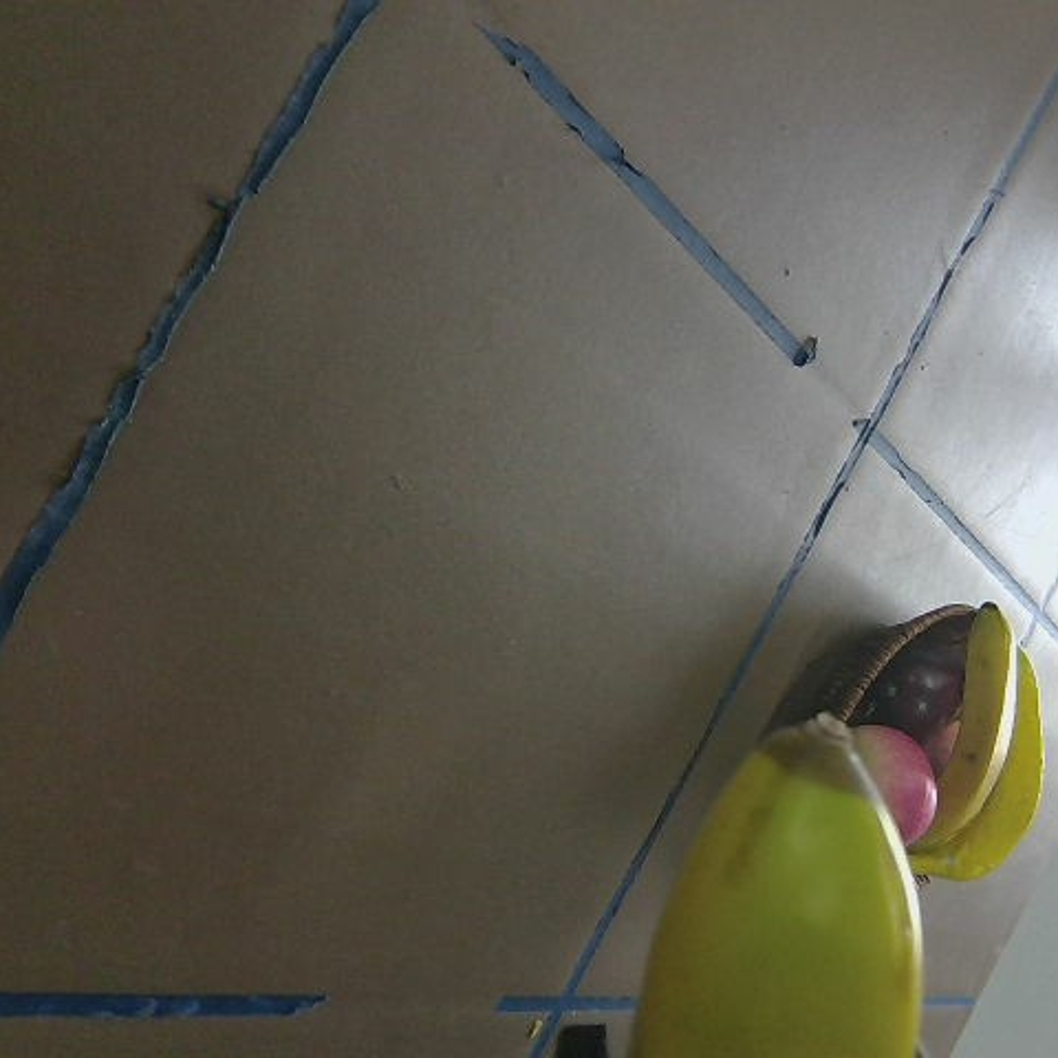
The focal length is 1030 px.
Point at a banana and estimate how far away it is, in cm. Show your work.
Position in the image: (785, 948)
Endpoints: (675, 886), (913, 886)
Span in pixels = 913 - 675 = 238 px
Actual span: about 3.1 cm
Depth = focal length * actual span / span in pixels = 1030 * 3.1 / 238 = 13.4 cm
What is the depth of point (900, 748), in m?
0.68
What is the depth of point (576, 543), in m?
0.49
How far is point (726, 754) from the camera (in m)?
0.65
